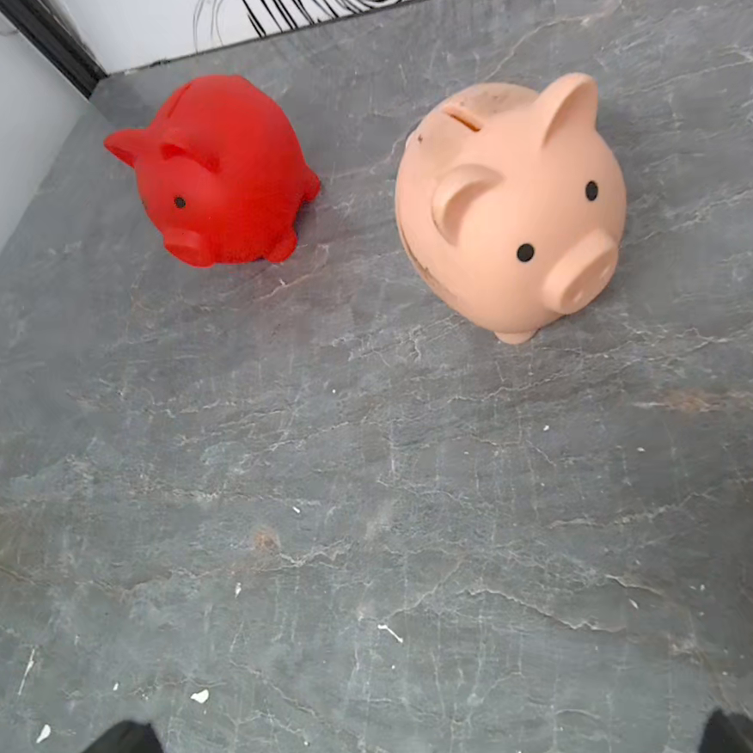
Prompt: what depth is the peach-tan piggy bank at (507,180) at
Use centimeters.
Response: 23.7 centimeters

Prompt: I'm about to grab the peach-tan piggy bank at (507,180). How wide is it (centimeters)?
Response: 10.3 centimeters

